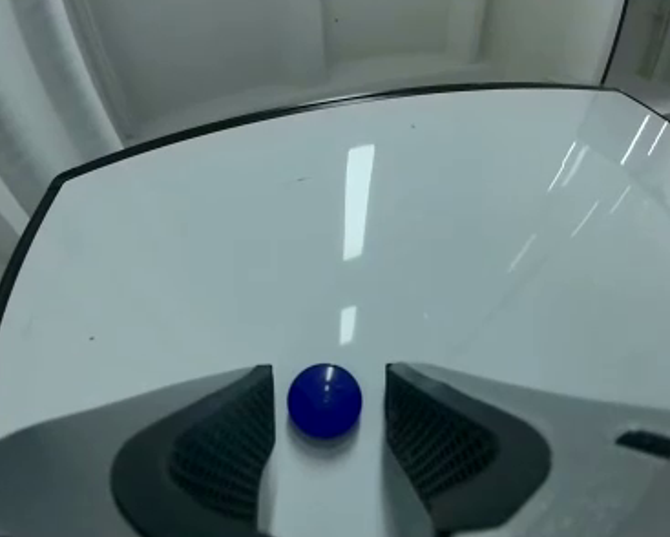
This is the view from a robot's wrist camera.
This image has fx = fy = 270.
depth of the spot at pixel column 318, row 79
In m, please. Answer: Seen from the camera, the spot at pixel column 318, row 79 lies at a depth of 1.695 metres.
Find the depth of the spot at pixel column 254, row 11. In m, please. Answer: The camera is separated from the spot at pixel column 254, row 11 by 1.197 metres.
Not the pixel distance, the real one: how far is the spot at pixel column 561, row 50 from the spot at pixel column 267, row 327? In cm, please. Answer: The spot at pixel column 561, row 50 and the spot at pixel column 267, row 327 sit about 279.5 centimetres from each other.
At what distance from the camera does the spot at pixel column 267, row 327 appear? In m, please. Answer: The camera is separated from the spot at pixel column 267, row 327 by 0.140 metres.
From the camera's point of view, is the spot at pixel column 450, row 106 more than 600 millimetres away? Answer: Nope
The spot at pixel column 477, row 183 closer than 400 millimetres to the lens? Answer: Yep
